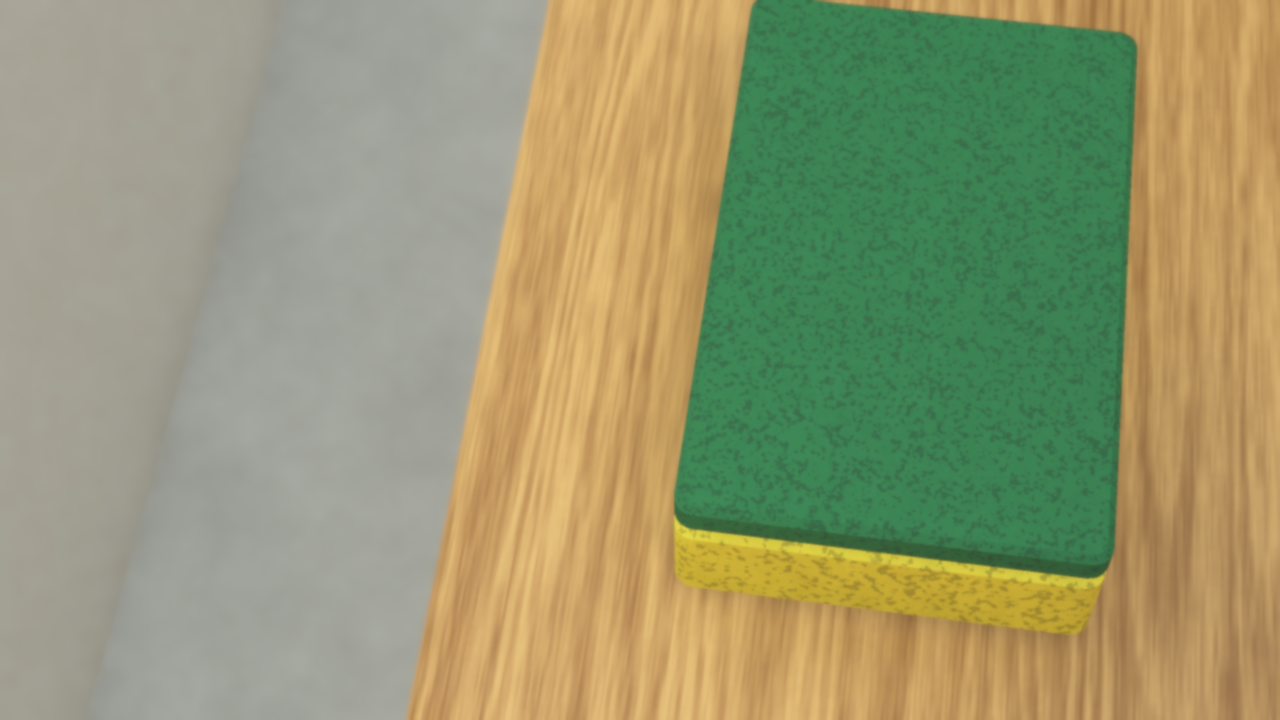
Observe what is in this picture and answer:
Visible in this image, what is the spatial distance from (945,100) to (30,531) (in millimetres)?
761

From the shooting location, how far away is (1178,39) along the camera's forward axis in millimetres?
358

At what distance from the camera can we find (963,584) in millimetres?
295

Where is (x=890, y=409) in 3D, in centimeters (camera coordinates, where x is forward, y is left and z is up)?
(29.6, -3.3, -0.7)

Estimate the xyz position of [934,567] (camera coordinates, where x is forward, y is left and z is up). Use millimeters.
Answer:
(293, -38, -27)

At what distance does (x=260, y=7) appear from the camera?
50.96 inches

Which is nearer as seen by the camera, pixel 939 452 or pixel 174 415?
pixel 939 452

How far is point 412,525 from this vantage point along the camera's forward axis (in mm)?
1165

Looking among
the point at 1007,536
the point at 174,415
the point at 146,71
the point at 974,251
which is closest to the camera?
the point at 1007,536

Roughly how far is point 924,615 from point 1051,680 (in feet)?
0.062

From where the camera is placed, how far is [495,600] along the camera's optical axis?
12.21 inches

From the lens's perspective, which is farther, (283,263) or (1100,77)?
(283,263)

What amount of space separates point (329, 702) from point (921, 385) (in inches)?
33.68

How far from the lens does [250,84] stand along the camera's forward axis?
129.0cm

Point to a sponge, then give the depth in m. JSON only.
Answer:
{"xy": [915, 318], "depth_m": 0.303}

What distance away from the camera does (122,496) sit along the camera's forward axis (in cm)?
113.3

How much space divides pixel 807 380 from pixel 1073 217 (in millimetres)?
46

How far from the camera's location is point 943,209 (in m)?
0.313
